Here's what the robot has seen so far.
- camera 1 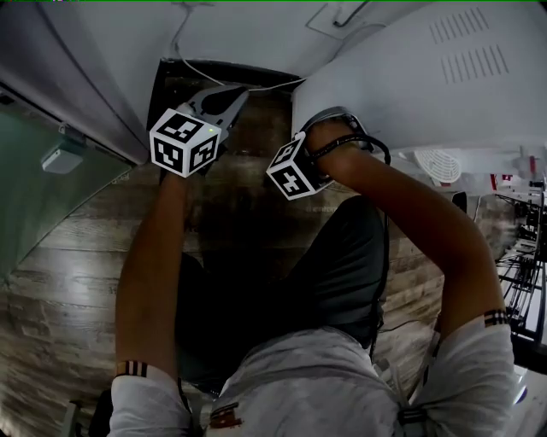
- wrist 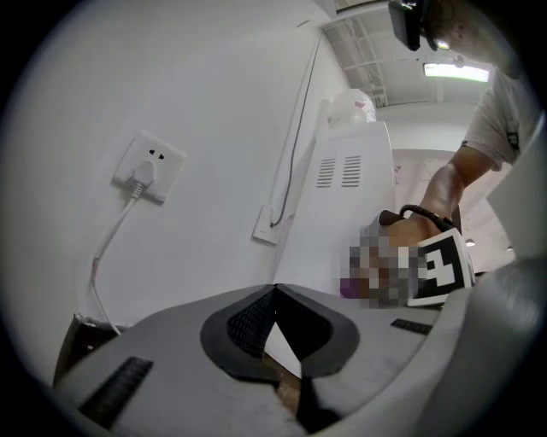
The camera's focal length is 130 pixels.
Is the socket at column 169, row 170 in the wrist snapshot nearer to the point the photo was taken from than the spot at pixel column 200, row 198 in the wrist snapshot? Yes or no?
yes
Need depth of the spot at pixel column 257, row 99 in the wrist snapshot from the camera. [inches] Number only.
10.7
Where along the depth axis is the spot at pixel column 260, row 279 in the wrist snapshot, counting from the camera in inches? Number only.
13.4
